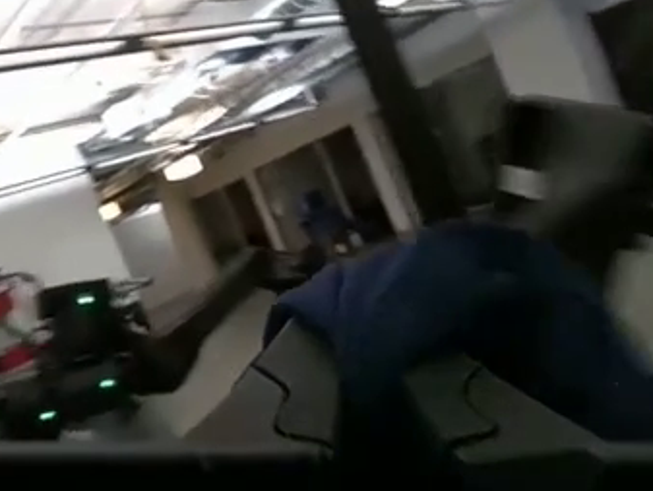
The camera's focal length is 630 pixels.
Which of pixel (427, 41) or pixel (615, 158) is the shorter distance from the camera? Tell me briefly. Between pixel (427, 41) and pixel (615, 158), the one more in the foreground is pixel (615, 158).
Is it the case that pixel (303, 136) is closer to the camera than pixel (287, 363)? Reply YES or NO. NO.
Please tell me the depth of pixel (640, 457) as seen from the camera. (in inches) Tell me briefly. The depth of pixel (640, 457) is 1.4 inches.
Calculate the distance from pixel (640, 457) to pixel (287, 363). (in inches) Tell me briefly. A string stretched from pixel (640, 457) to pixel (287, 363) would measure 1.8 inches.
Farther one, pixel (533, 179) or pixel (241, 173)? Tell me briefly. Comparing pixel (533, 179) with pixel (241, 173), the object at greater depth is pixel (241, 173).
